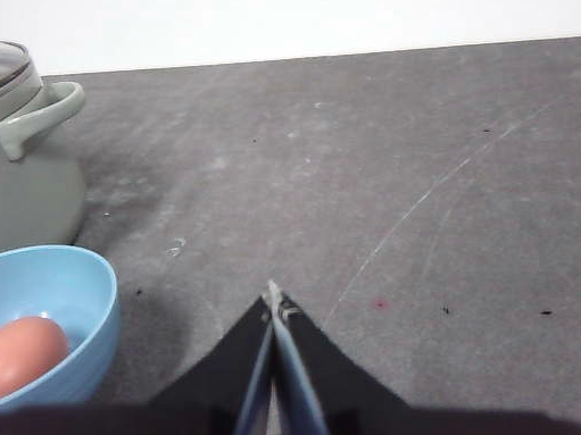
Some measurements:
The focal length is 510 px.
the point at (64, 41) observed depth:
0.822 meters
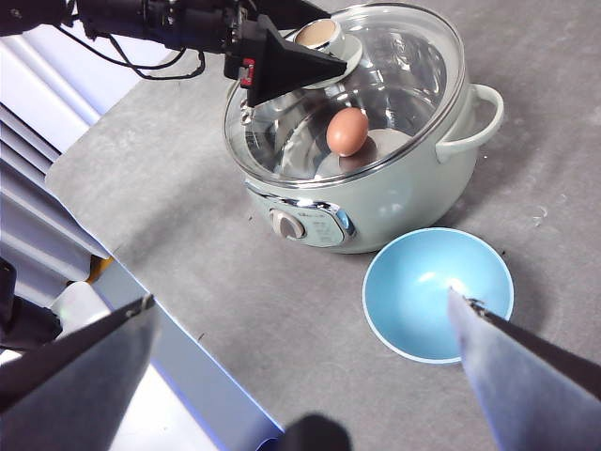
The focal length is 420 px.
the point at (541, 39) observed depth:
0.534 meters
